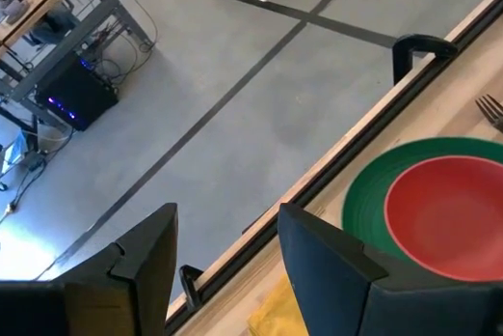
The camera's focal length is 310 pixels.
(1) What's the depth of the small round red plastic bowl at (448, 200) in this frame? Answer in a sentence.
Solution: The camera depth at the small round red plastic bowl at (448, 200) is 0.396 m.
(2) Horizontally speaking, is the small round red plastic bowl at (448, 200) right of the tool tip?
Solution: Yes.
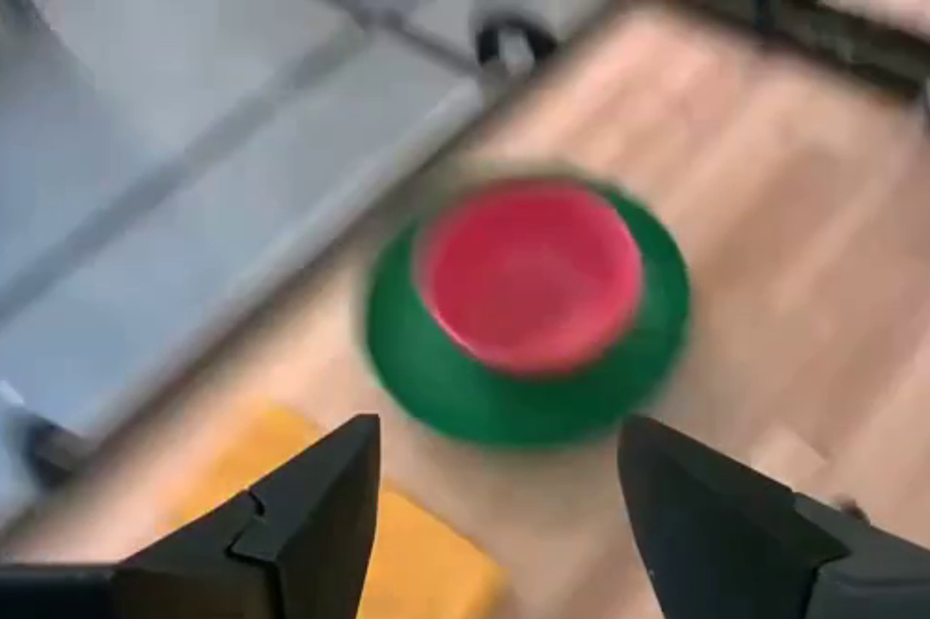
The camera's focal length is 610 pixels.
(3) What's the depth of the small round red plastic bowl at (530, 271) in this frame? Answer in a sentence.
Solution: The camera depth at the small round red plastic bowl at (530, 271) is 0.470 m.
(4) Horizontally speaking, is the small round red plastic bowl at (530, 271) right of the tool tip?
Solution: Yes.
